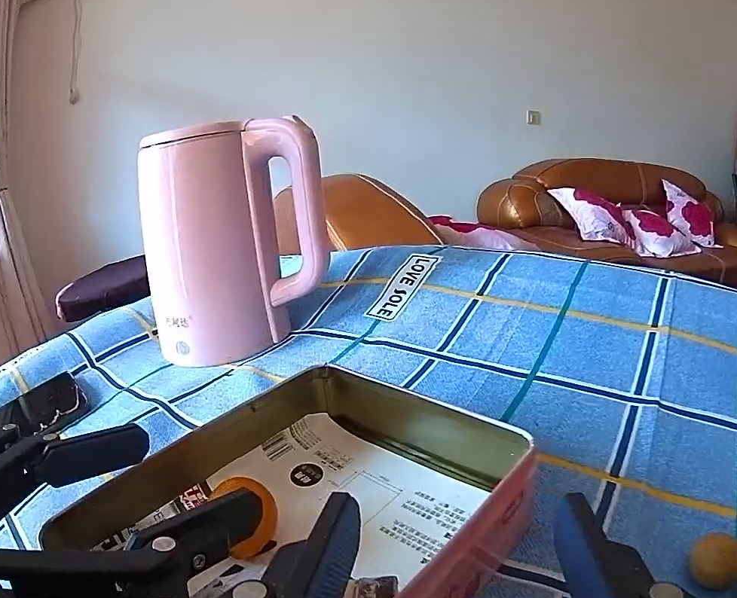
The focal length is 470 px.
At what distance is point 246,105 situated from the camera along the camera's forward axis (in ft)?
6.880

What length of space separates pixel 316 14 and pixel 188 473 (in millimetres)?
2408

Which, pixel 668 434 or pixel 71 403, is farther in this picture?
pixel 71 403

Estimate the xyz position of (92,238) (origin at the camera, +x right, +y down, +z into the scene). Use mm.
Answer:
(-1391, -360, 2016)

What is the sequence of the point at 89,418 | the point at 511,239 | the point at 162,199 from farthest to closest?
the point at 511,239 → the point at 162,199 → the point at 89,418

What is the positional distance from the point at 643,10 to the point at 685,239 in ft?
6.233

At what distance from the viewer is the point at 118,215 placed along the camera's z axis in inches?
80.16

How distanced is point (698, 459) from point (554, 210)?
223.5cm

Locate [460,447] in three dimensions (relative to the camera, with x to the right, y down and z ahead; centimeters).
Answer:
(4.6, 7.6, 22.5)

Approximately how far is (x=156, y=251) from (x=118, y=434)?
0.260 metres

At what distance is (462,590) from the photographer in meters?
0.147

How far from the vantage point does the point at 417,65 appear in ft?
7.443

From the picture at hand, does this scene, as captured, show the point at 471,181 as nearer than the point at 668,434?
No

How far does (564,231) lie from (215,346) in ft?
6.896

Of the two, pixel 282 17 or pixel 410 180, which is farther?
pixel 410 180

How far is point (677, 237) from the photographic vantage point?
210.8cm

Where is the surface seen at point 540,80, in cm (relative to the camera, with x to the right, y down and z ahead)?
(96.6, -138.6, 247.6)

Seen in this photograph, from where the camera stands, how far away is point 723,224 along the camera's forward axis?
8.517ft

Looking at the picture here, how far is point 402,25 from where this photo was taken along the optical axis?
218.3 cm

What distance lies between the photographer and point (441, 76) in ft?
7.617

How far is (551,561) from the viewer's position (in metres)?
0.168

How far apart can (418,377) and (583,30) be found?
3.098m

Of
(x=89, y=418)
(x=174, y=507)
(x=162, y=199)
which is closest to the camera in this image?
(x=174, y=507)
